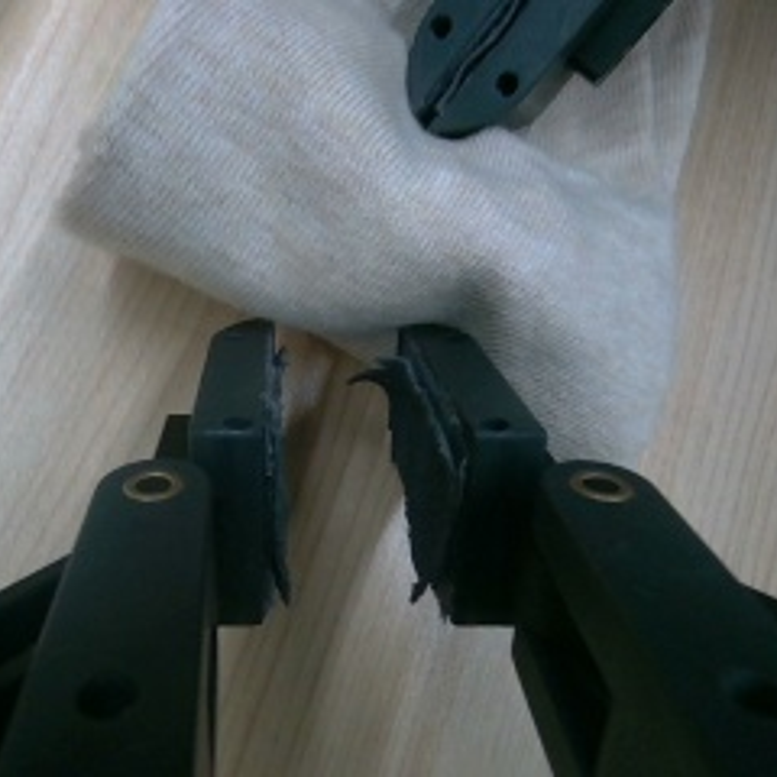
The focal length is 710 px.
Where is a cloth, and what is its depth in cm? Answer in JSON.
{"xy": [267, 182], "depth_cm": 8.6}
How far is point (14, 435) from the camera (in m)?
0.106
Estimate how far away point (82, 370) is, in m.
0.109
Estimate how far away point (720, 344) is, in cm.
12.5
